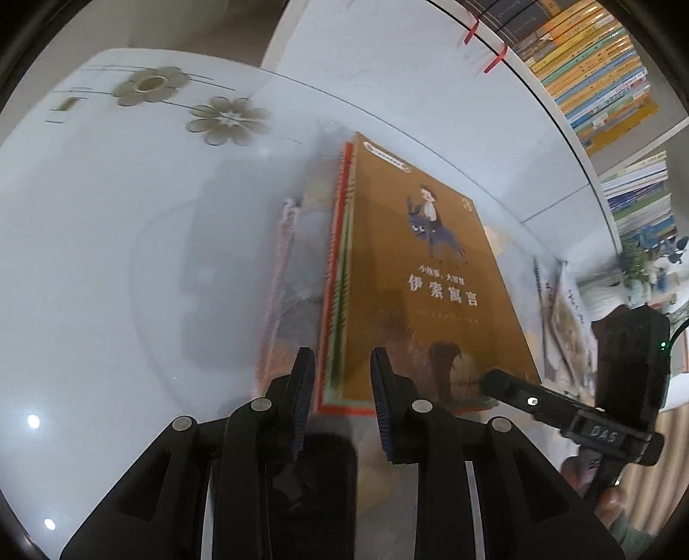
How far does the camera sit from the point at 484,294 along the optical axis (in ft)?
0.656

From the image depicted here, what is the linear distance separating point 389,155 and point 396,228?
9.2 centimetres

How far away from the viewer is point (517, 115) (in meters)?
0.224

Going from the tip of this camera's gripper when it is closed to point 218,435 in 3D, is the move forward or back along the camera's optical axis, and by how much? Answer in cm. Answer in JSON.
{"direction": "back", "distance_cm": 6.5}

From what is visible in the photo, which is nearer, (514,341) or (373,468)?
(373,468)

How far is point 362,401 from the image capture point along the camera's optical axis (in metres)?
0.125

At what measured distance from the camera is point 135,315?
0.353 ft

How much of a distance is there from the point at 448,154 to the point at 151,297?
0.369 m

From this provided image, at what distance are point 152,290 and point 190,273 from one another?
24mm

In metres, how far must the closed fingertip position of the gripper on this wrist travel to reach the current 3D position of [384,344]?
0.027

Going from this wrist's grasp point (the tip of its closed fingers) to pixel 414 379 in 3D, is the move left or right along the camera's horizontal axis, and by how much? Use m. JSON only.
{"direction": "right", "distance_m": 0.042}

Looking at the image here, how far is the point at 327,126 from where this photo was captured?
22.8cm

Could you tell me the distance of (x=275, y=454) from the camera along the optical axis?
0.204 ft

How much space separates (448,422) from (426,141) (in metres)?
0.339

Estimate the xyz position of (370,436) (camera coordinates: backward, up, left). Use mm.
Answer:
(-139, -87, -17)

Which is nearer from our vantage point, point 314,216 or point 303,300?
point 303,300

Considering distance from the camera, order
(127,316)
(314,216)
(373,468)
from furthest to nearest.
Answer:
1. (314,216)
2. (373,468)
3. (127,316)

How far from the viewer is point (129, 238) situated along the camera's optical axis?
0.117m

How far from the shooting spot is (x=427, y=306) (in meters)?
0.167

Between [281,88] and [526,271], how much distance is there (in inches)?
16.13

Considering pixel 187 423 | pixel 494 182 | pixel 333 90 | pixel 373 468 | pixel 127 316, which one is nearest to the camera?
pixel 187 423

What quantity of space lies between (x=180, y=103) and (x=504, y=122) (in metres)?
0.362

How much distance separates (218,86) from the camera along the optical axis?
0.185 meters

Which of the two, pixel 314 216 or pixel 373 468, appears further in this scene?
pixel 314 216

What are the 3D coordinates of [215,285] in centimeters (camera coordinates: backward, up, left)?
(-13.5, 0.1, 6.9)

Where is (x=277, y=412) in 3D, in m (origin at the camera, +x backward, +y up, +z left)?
(-0.074, -0.038, 0.019)

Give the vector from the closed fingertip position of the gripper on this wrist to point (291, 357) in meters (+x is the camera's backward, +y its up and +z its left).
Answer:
(-0.005, -0.002, 0.026)
